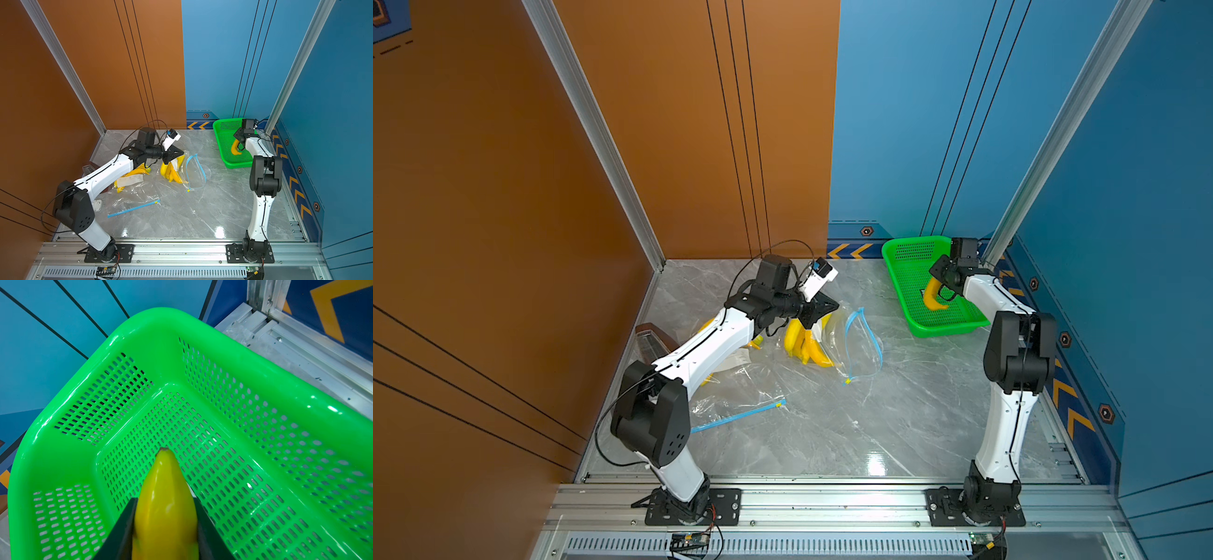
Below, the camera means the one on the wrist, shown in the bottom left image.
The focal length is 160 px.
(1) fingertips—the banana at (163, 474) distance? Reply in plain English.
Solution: The straight-line distance between the gripper tips and the banana at (163, 474) is 27 mm.
